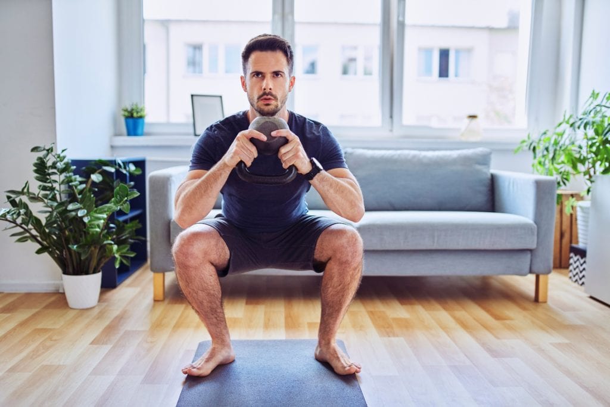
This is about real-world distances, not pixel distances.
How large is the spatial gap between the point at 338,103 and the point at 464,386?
2.46 m

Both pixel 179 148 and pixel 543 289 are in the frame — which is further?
pixel 179 148

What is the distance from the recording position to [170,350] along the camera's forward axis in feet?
6.68

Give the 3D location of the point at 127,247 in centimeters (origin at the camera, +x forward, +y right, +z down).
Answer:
(258, -85, 21)

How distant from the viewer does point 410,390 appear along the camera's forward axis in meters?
1.71

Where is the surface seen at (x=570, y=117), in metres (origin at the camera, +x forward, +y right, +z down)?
(3.06, 1.51, -0.49)

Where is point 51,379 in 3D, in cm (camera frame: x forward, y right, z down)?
(176, -83, 57)

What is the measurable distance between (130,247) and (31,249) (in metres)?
0.72

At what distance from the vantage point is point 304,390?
66.7 inches

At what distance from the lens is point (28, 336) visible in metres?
2.15

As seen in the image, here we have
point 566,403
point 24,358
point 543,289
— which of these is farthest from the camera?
point 543,289

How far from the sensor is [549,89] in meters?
3.80

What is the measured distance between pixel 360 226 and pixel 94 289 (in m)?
1.31

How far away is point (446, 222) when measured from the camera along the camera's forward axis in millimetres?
2650

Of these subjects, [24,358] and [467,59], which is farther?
[467,59]

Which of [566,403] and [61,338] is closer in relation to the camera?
[566,403]

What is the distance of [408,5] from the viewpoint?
3738 mm

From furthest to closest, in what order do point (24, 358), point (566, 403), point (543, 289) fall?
1. point (543, 289)
2. point (24, 358)
3. point (566, 403)

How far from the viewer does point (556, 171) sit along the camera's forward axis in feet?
10.3

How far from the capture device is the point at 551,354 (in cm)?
204

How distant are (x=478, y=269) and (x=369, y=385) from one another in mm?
1180

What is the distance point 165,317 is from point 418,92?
2.40 m

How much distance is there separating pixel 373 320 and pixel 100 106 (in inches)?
84.4
